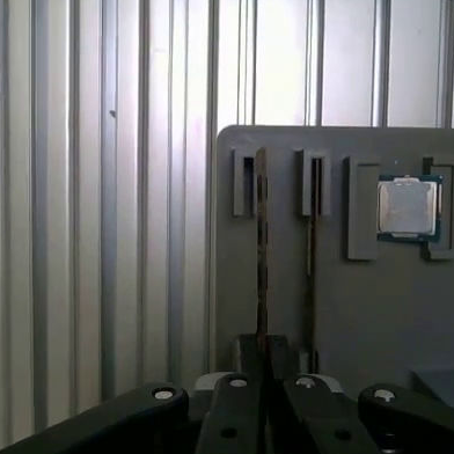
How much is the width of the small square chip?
3.3 cm
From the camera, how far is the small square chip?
25.5 cm
